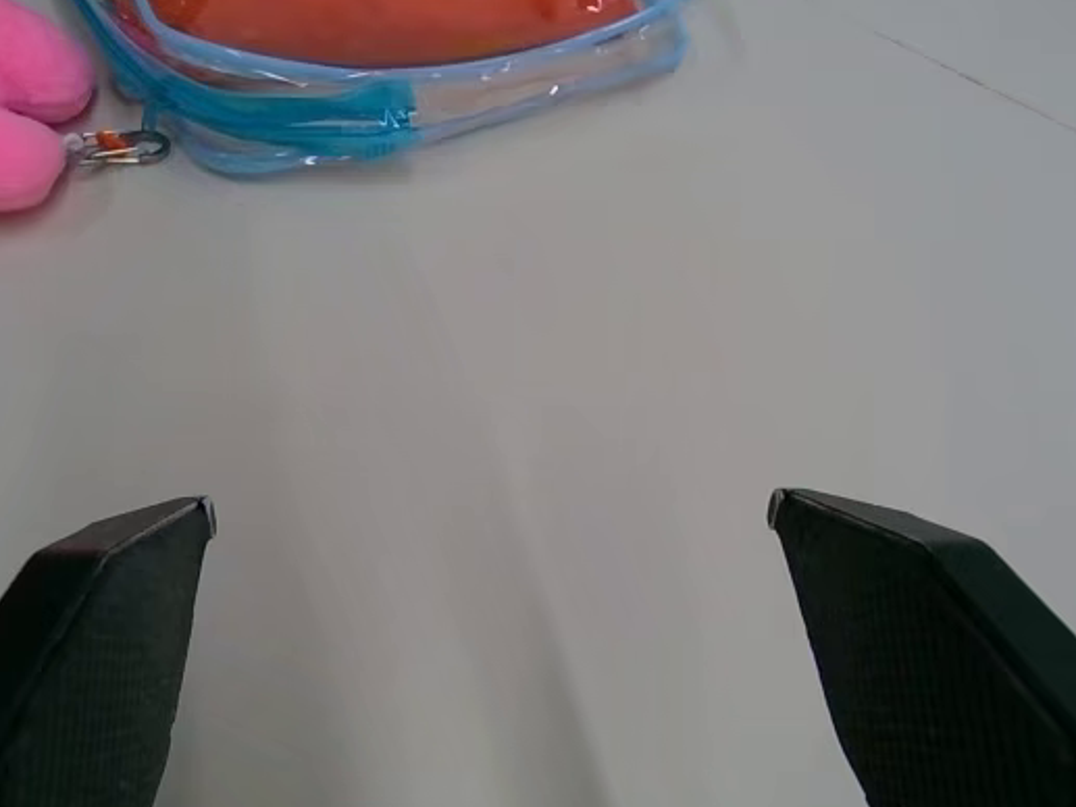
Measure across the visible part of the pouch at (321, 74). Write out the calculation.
Physical size ≈ 17.4 cm
Endpoints: (113, 74), (658, 74)
Size in the image = 658 - 113 = 545 px
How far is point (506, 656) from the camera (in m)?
0.163
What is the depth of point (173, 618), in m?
0.087
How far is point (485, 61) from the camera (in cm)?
26.4
